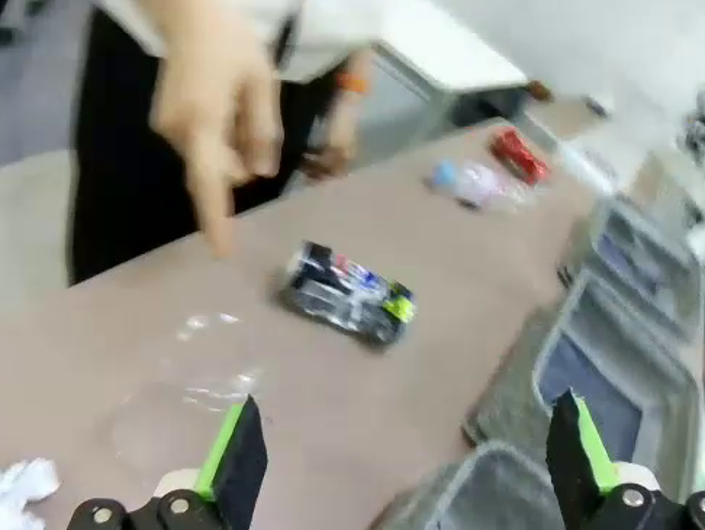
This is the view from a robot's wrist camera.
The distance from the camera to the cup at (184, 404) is 345mm.
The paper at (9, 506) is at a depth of 224mm.
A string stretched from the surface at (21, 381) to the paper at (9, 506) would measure 95mm.
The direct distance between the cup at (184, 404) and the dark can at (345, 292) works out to 163mm.
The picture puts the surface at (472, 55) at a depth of 1319mm.
